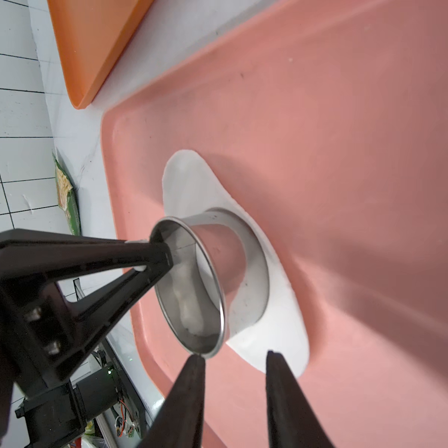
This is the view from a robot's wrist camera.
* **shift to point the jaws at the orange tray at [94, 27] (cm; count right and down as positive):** -14.3, -14.1
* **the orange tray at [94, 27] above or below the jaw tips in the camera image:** above
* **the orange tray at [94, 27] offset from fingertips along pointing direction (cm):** 23.8
